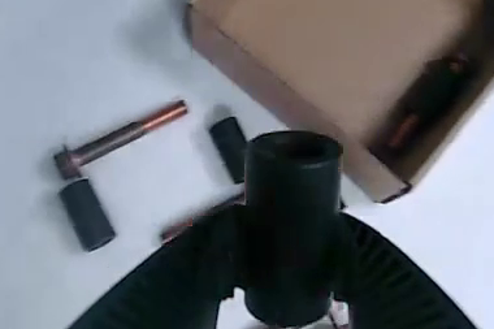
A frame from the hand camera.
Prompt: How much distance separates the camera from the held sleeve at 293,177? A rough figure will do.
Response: 12 cm.

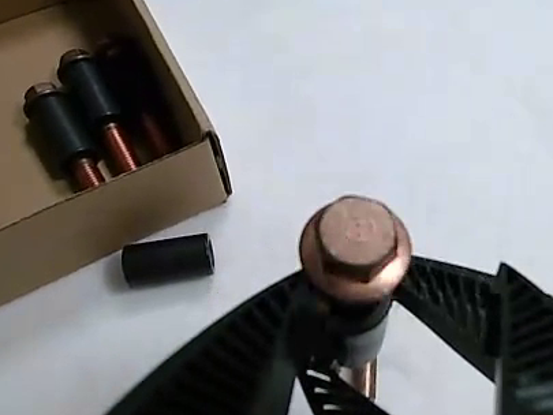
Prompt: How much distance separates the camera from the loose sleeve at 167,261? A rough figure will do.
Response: 26 cm.

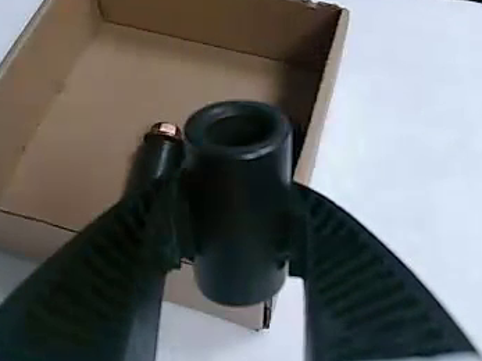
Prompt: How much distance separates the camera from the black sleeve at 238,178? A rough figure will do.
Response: 12 cm.

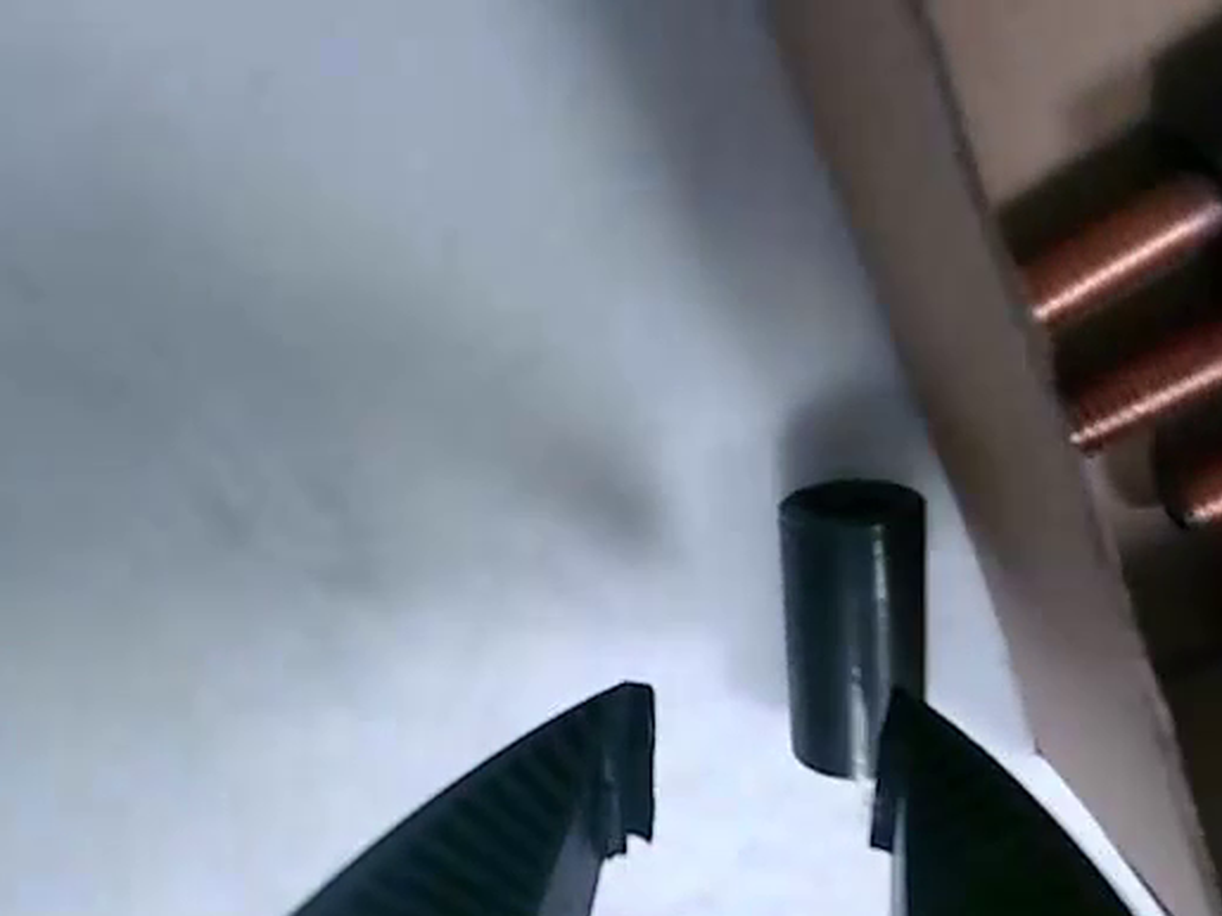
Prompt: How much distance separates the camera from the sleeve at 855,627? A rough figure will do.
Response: 13 cm.

